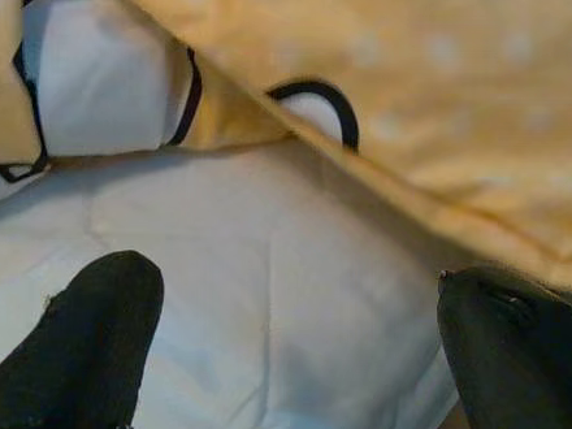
Now find how far point [40, 238] is from point [477, 245]. [inches]
8.4
Which is closest to the camera between point [224, 195] and point [477, 245]?
point [477, 245]
Say which is nearer to the lens: point [423, 116] or point [40, 238].
point [423, 116]
What distance separates point [235, 72] from the camera? [inches]
8.0
Could you estimate how far point [193, 102] is from the camera? [inches]
10.3
Need depth of point [177, 256] from the camera. [inches]
10.5
How long would a straight line from point [193, 102] to point [235, 72] be? [inches]
2.5
